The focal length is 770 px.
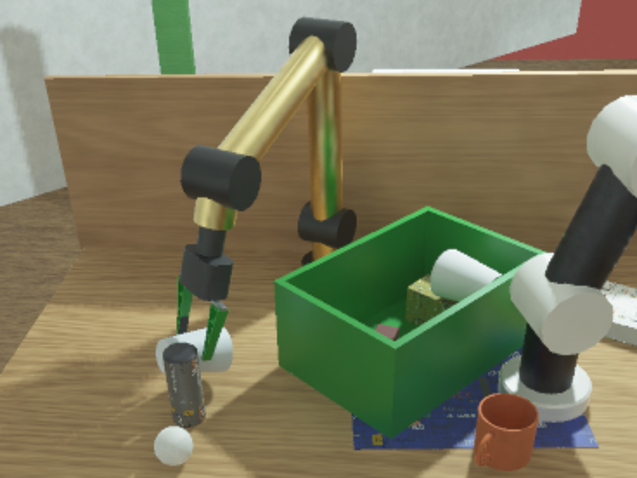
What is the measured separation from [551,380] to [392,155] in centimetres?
58.4

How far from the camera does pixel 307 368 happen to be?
1254 mm

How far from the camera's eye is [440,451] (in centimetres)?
113.0

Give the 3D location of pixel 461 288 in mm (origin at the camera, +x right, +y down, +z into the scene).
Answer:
(237, 83, 1293)

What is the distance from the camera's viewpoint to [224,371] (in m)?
1.26

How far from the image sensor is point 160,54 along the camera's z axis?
9.004 feet

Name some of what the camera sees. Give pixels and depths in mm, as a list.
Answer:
- cup (459, 276): 1296 mm
- can (184, 385): 1137 mm
- ball (173, 445): 1078 mm
- mug (501, 442): 1068 mm

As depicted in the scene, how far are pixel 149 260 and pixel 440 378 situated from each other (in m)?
0.74

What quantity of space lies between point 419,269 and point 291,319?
361mm

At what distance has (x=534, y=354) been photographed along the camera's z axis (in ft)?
3.84

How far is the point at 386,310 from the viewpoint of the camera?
1458mm

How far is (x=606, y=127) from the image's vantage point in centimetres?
106.4

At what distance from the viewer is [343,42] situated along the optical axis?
1.34 metres

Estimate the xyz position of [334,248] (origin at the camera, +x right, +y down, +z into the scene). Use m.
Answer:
(0.032, 0.020, 1.520)

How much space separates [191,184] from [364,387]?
396 mm

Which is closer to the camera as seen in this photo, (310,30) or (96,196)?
(310,30)
